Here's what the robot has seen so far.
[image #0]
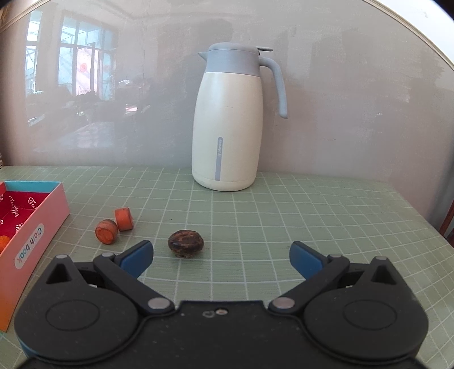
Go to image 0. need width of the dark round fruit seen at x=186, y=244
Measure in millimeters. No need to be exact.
Approximately 37 millimetres

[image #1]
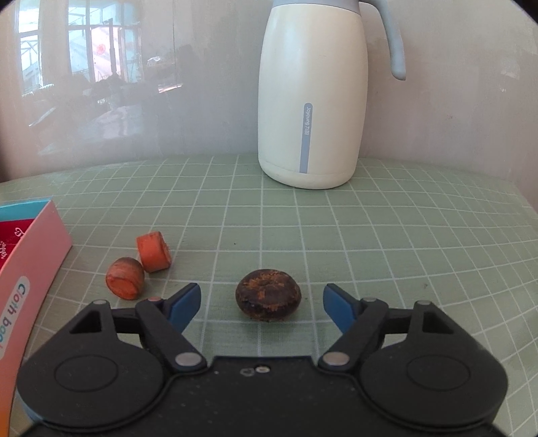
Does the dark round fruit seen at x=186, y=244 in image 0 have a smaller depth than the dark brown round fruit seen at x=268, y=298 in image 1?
No

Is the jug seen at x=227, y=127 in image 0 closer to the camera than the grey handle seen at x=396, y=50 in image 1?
No

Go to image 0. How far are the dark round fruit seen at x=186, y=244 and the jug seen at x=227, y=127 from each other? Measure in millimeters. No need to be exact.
Approximately 203 millimetres

